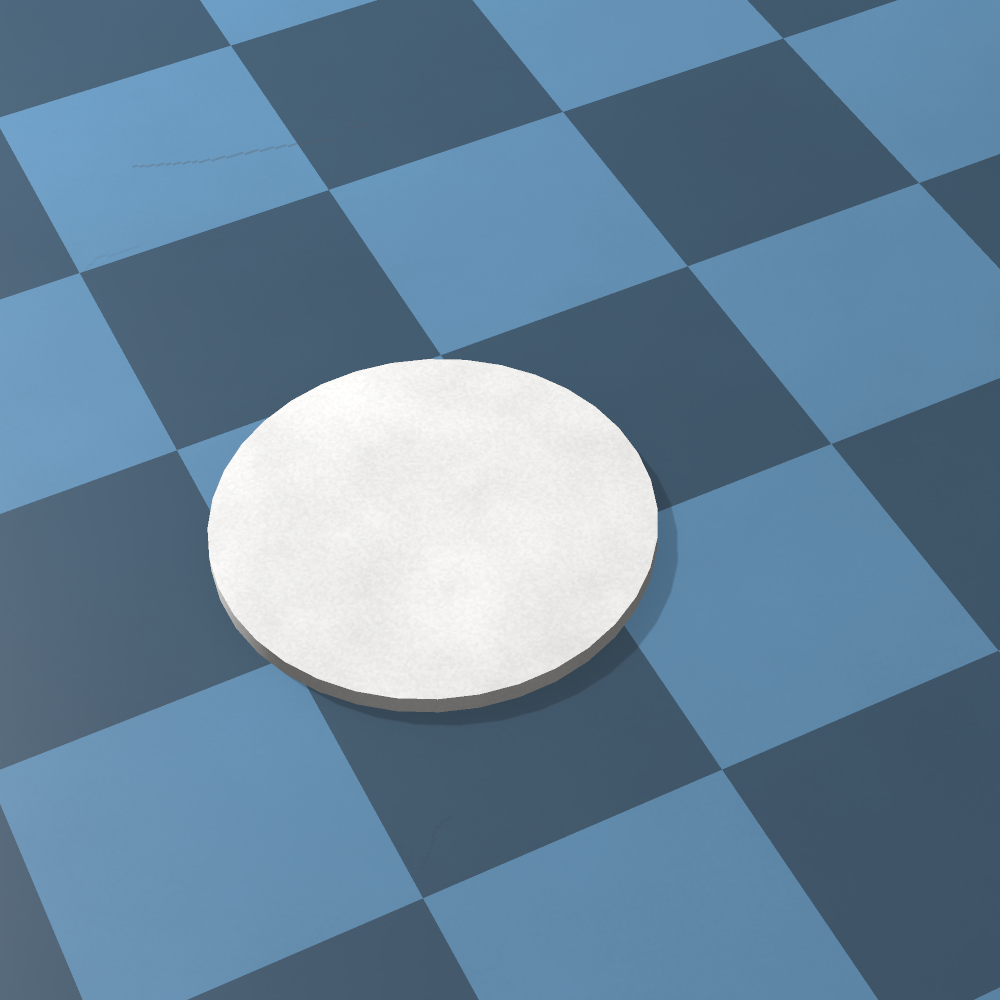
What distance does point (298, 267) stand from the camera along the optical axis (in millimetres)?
511

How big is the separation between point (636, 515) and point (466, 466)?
0.118ft

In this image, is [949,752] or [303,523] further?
[303,523]

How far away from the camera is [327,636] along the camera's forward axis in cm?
43.8

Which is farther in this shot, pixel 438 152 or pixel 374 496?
pixel 438 152

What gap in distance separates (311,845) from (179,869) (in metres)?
0.023

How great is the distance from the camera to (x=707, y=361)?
489 millimetres

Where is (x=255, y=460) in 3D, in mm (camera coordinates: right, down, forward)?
(-49, -8, 468)

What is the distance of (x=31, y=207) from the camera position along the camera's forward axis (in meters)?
0.526

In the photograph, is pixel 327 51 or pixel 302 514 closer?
pixel 302 514

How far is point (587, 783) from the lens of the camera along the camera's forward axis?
420 millimetres

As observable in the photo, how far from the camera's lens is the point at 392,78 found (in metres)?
0.554

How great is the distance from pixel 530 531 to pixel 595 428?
1.19 inches

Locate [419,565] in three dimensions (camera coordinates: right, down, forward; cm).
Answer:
(-1.5, 1.3, 44.9)

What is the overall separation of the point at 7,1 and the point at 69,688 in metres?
0.215

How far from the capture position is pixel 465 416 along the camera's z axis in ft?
1.558

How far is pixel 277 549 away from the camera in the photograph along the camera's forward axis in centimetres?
45.2
